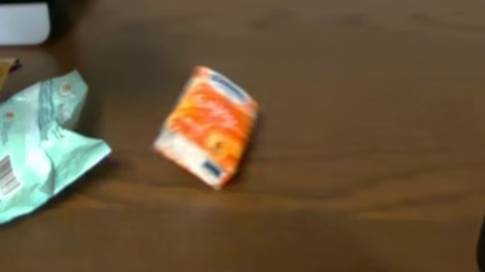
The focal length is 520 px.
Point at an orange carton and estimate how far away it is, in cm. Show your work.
Location: (202, 138)
Edge pixels: (175, 107), (245, 147)
Span in pixels = sqrt((245 - 175)^2 + (147 - 107)^2) = 81 px
Physical span ≈ 5.4 cm
Depth = focal length * physical span / span in pixels = 520 * 5.4 / 81 = 34.7 cm
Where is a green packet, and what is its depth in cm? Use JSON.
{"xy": [42, 154], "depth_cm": 31.2}
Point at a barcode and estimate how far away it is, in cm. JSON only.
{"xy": [7, 183], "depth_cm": 30.9}
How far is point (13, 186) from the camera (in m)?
0.308
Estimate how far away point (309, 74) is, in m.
0.445
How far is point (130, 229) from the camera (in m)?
0.307
